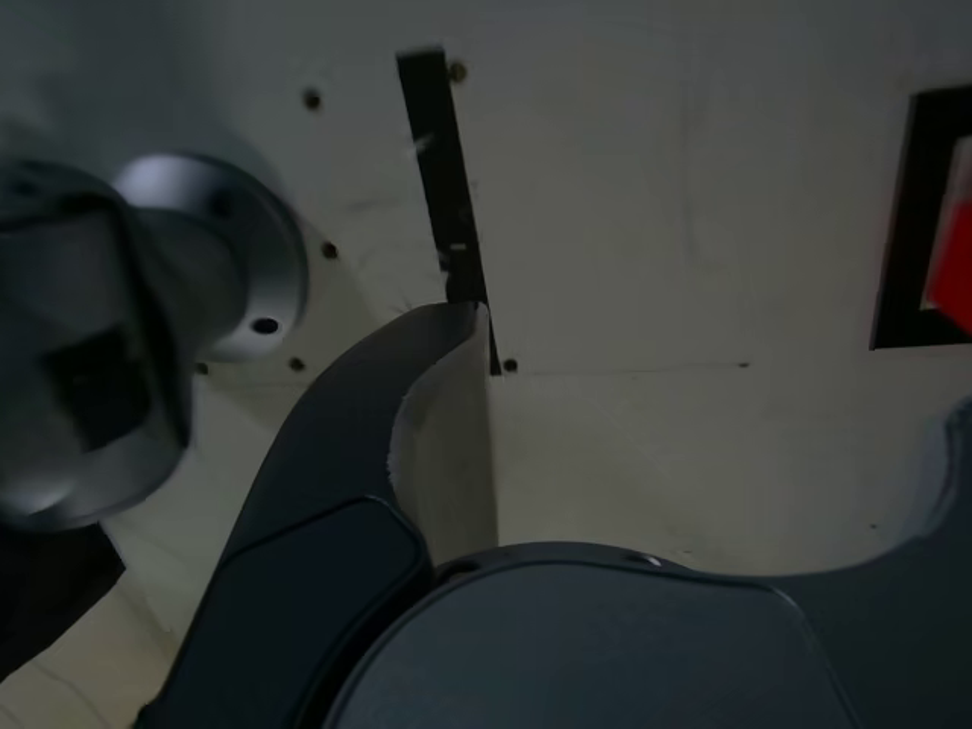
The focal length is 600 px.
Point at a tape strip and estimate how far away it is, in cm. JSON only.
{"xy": [445, 167], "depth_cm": 25.6}
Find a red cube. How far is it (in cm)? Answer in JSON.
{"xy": [954, 245], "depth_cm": 23.8}
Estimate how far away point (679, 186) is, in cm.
24.4
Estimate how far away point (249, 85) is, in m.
0.253
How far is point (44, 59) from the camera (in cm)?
26.1
